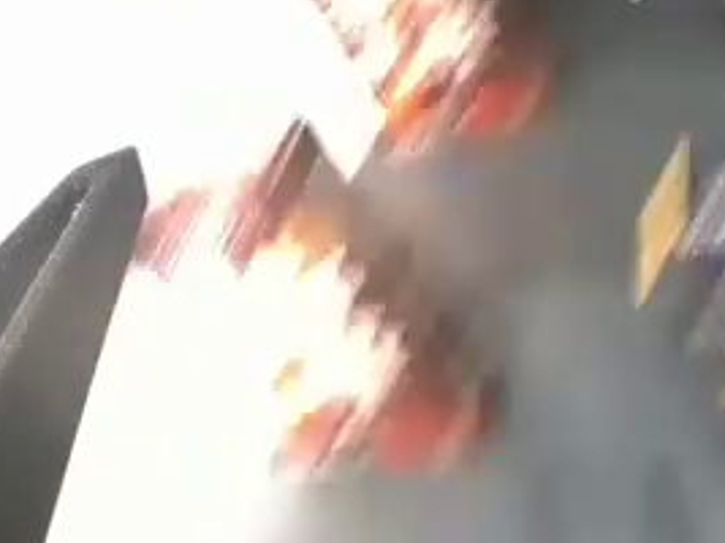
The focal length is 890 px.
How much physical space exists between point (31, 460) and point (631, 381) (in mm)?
264

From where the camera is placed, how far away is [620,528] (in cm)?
28.9

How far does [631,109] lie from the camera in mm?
276

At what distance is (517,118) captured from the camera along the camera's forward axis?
0.952 feet

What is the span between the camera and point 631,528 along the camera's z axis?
28.7 cm

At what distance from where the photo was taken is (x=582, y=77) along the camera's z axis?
0.898 feet

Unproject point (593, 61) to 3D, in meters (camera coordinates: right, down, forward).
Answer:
(0.071, -0.065, 0.268)

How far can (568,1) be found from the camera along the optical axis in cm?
25.6

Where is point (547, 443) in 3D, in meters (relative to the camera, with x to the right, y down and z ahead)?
(0.067, 0.062, 0.322)

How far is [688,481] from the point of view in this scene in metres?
0.287

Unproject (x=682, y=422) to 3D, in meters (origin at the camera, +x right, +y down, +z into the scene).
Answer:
(0.110, 0.052, 0.301)

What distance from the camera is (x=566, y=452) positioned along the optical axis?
0.316 meters

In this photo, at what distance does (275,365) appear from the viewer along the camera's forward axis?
0.325m
